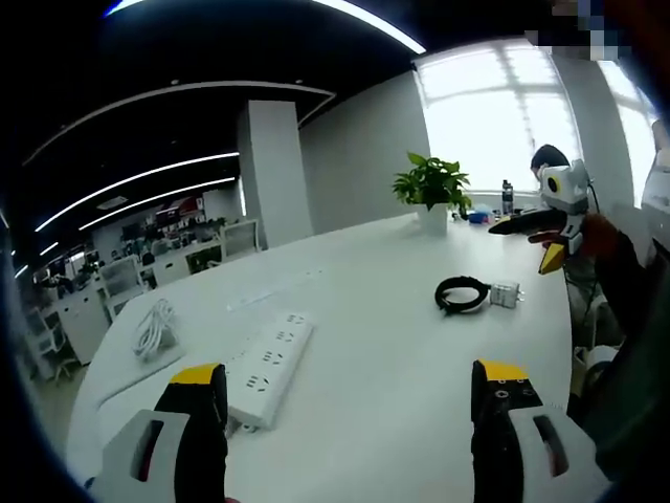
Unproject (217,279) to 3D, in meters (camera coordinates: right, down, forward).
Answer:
(-0.455, 0.055, 0.698)

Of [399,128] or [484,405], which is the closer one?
[484,405]

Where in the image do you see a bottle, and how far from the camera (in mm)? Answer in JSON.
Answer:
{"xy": [507, 196], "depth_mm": 987}

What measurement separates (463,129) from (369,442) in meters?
2.606

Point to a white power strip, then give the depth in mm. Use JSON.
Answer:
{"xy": [268, 364], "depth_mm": 231}

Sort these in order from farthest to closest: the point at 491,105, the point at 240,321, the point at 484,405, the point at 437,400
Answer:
1. the point at 491,105
2. the point at 240,321
3. the point at 437,400
4. the point at 484,405

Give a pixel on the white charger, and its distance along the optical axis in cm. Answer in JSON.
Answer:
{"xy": [505, 296], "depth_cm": 28.7}

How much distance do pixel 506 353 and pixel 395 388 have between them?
0.489 feet

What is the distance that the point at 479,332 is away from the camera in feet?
0.850

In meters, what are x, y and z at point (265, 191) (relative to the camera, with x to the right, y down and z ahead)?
(-1.083, -0.988, 2.776)

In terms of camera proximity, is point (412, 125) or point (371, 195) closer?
point (412, 125)

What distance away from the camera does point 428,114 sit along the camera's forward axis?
1.991 m

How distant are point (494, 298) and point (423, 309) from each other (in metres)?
0.127

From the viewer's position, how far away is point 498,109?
139.6 centimetres

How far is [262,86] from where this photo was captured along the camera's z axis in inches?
80.71

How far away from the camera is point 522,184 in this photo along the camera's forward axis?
1.526 metres

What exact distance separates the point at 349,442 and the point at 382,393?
2.65 inches

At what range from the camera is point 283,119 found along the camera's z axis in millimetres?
2798

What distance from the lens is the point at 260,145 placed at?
2621 mm

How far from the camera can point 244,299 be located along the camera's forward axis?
49.7 centimetres

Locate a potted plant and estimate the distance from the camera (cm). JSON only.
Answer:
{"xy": [431, 189], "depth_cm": 86.2}

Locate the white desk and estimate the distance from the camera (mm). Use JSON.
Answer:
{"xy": [377, 356], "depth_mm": 262}
